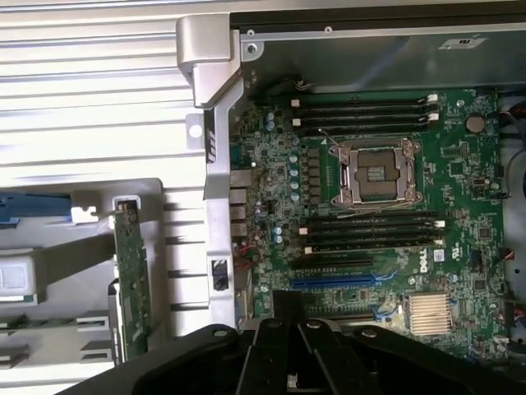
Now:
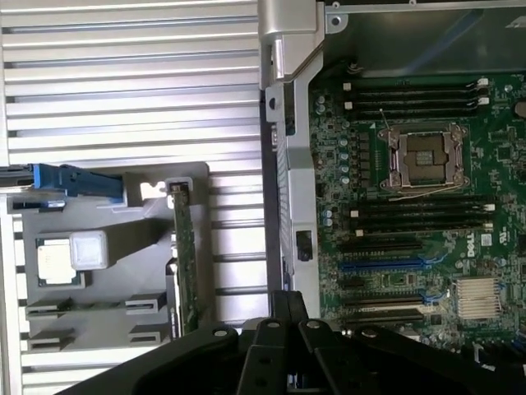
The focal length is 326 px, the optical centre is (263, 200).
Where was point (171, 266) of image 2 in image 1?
[115, 285]
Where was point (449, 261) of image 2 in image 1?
[402, 277]
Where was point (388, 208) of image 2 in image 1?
[340, 225]
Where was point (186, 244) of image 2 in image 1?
[133, 263]
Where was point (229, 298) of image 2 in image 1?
[184, 313]
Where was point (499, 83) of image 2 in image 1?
[451, 98]
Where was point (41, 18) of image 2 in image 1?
out of view
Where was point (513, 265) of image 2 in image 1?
[465, 280]
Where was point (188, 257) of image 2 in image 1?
[136, 276]
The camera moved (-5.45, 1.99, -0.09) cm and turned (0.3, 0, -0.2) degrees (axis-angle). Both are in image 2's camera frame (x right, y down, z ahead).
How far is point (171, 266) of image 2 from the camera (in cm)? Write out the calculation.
Match in image 1: (115, 285)
Lens distortion: small
Without the rotation = (115, 285) rotated by (-0.3, 0, 0.2) degrees = (114, 286)
Shift in x = 114 - 171 = -57 px
Pixels from centre = 114 - 263 = -149 px
Depth = (focal length * move right - pixels from centre * move ahead) / shift = (326 * (-5.45) - (-149) * (-0.09)) / (-57) = (-1776.7 - 13.41) / (-57) = -1790.11 / (-57) = 31.4 cm
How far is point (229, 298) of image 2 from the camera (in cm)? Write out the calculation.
Match in image 1: (184, 313)
Lens distortion: small
Without the rotation = (184, 313) rotated by (-0.3, 0, 0.2) degrees = (183, 315)
Shift in x = 183 - 229 = -46 px
Pixels from centre = 183 - 263 = -80 px
Depth = (focal length * move right - pixels from centre * move ahead) / shift = (326 * (-5.45) - (-80) * (-0.09)) / (-46) = (-1776.7 - 7.2) / (-46) = -1783.9 / (-46) = 38.8 cm
